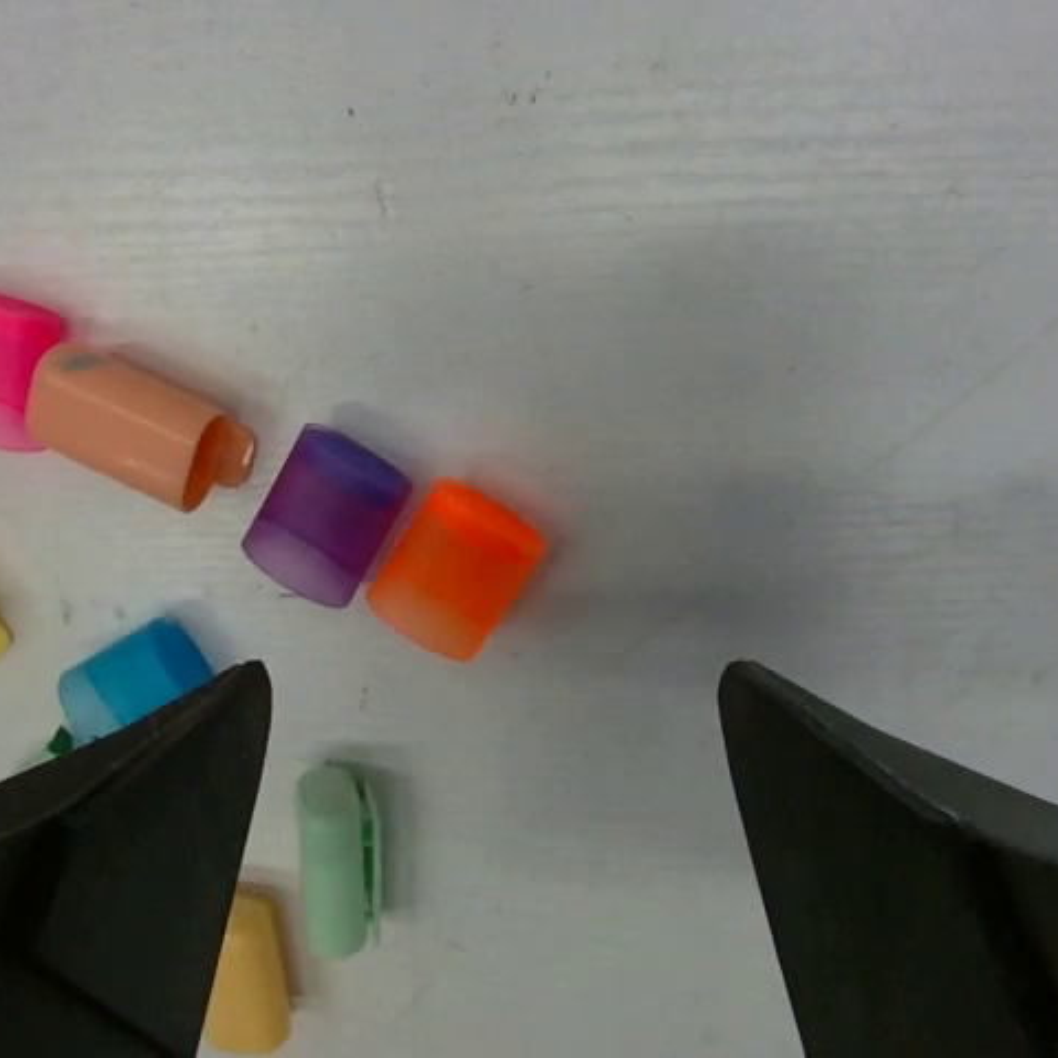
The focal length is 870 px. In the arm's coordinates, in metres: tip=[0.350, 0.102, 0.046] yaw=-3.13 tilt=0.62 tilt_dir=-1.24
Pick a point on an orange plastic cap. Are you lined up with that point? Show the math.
Orange plastic cap: at (466, 556)
Where the gripper would land if lowered straight down: (524, 591)
Offset right in the image ~ -0.011 m
Offset up in the image ~ 0.008 m
Image right, in the arm's axes = (cos(yaw), sin(yaw)) = (cos(-3.13), sin(-3.13)) = (-1.000, -0.012)
Image up, in the arm's axes = (-sin(yaw), cos(yaw)) = (0.012, -1.000)
Move = offset right * image right + offset up * image up = -0.011 * (-1.000, -0.012) + 0.008 * (0.012, -1.000) = (0.011, -0.008) m
Target = tip + move = (0.350, 0.102) + (0.011, -0.008) = (0.361, 0.094) m
Distance to move = sqrt(0.011**2 + (-0.008)**2) = 0.014 m
Lined up (within 0.02 m)? 0.014 < 0.02, so yes
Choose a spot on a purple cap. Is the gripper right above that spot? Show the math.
Purple cap: at (318, 530)
Where the gripper would land if lowered straight down: (524, 591)
Offset right in the image ~ -0.042 m
Offset up in the image ~ 0.011 m
Image right, in the arm's axes = (cos(yaw), sin(yaw)) = (cos(-3.13), sin(-3.13)) = (-1.000, -0.012)
Image up, in the arm's axes = (-sin(yaw), cos(yaw)) = (0.012, -1.000)
Move = offset right * image right + offset up * image up = -0.042 * (-1.000, -0.012) + 0.011 * (0.012, -1.000) = (0.042, -0.010) m
Target = tip + move = (0.350, 0.102) + (0.042, -0.010) = (0.392, 0.092) m
Distance to move = sqrt(0.042**2 + (-0.010)**2) = 0.043 m
Lined up (within 0.02 m)? 0.043 >= 0.02, so no
